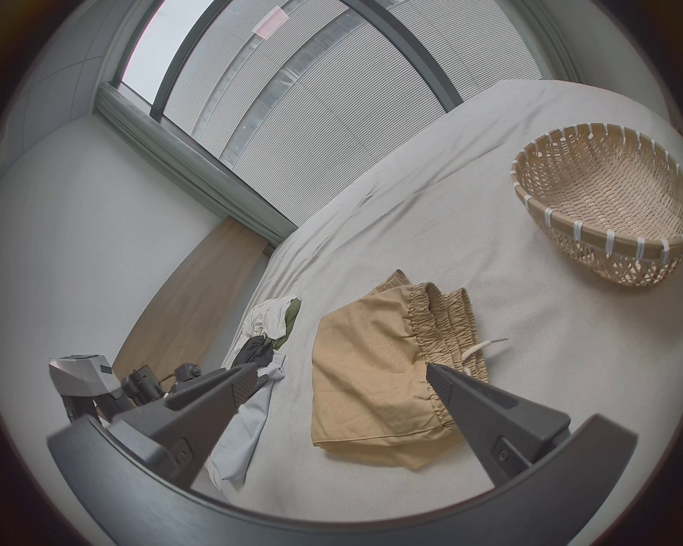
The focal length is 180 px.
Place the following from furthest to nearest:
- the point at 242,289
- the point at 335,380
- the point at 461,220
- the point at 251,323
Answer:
the point at 242,289 > the point at 251,323 > the point at 461,220 > the point at 335,380

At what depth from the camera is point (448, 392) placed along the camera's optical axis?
0.066 metres

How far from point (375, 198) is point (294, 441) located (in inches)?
27.74

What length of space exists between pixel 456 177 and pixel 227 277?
124.5 centimetres

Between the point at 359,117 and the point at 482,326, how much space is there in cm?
121.8

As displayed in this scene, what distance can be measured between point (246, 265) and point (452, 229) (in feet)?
4.121

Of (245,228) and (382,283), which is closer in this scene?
(382,283)

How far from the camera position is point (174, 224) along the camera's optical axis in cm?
98.1

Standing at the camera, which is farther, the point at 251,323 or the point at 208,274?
the point at 208,274

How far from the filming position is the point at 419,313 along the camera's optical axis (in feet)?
0.629

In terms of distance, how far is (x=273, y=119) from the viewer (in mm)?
924

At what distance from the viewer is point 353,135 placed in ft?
3.175

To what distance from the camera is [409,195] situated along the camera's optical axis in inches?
17.81

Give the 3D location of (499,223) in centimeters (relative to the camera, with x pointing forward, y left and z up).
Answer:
(22.1, -24.2, 7.6)

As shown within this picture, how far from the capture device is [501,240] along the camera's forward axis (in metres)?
0.207

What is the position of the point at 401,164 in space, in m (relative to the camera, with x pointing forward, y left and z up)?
(0.659, -0.243, 0.440)

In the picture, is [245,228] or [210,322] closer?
[210,322]

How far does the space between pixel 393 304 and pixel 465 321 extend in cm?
9.4

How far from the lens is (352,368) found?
231mm

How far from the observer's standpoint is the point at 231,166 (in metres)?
1.156

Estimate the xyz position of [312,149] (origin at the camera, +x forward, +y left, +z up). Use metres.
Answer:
(1.051, 0.183, 0.798)

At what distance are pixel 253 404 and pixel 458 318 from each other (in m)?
0.493

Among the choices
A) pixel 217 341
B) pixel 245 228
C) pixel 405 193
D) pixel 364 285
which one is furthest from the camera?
pixel 245 228
